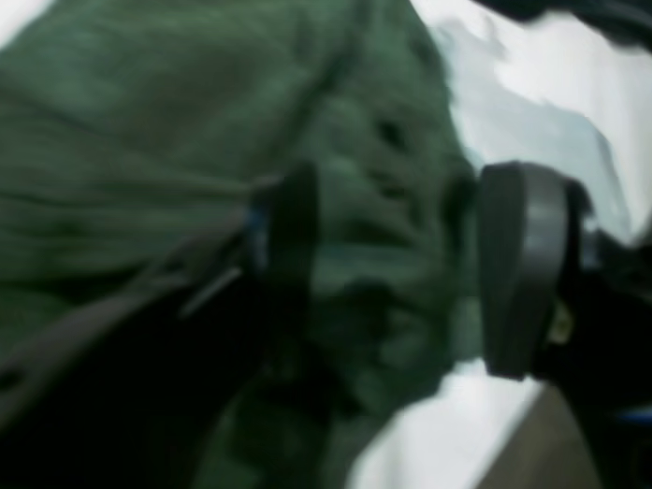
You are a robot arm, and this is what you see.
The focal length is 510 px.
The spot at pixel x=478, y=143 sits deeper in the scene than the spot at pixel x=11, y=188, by thirteen centimetres.
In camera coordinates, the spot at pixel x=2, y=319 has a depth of fifteen centimetres.
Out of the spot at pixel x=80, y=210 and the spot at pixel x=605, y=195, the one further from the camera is the spot at pixel x=605, y=195.
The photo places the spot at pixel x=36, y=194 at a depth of fourteen centimetres.
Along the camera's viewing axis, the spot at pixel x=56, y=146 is fifteen centimetres out.
